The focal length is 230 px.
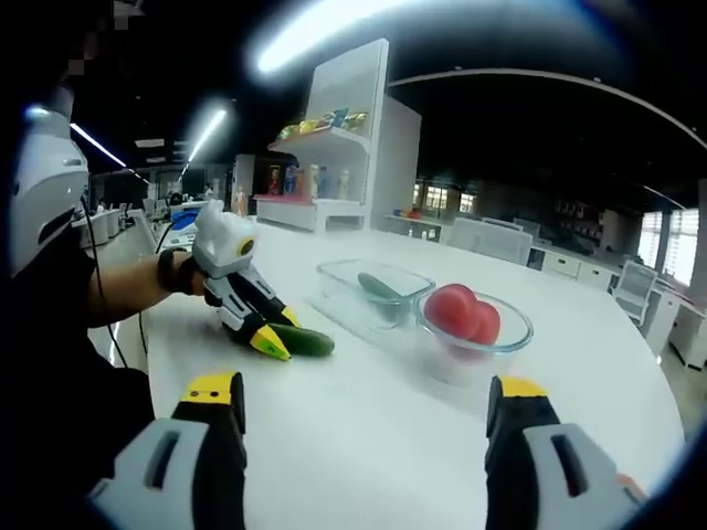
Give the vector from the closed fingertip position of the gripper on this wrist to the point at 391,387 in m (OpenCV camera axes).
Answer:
(0.017, 0.079, 0.103)

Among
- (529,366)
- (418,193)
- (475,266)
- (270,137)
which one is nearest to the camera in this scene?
(529,366)

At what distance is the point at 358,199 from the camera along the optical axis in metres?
1.320

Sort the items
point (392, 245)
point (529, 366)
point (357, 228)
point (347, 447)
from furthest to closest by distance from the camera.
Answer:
point (357, 228) > point (392, 245) > point (529, 366) > point (347, 447)

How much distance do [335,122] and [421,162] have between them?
123.85 inches

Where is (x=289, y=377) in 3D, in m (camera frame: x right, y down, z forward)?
(-0.084, 0.124, 0.227)

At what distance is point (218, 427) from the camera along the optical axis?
51 millimetres

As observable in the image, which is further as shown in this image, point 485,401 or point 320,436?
point 485,401

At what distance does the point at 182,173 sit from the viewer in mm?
4639

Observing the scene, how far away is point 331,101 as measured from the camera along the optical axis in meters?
1.329

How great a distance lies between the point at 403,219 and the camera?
2.821 metres

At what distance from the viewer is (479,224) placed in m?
1.081

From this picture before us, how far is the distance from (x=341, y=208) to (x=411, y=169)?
2800 mm

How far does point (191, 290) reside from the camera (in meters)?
0.238

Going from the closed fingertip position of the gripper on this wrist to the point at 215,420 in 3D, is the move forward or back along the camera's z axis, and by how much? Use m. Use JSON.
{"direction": "back", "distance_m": 0.074}

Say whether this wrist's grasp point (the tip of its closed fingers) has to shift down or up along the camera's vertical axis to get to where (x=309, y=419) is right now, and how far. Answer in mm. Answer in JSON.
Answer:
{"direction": "down", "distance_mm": 87}

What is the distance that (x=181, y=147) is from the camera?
13.757ft

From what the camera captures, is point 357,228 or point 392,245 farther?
point 357,228

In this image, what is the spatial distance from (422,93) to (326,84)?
7.852ft

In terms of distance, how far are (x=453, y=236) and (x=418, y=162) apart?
3.168 metres

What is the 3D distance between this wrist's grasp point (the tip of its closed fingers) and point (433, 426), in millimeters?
122

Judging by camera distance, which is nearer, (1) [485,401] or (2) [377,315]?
(1) [485,401]

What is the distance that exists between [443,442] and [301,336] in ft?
0.650

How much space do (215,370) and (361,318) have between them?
0.237m

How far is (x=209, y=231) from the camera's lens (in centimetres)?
21.8

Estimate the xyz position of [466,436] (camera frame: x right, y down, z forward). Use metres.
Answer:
(0.095, 0.162, 0.160)

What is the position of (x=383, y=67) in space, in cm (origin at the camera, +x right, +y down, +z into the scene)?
(11.3, -124.9, 107.6)
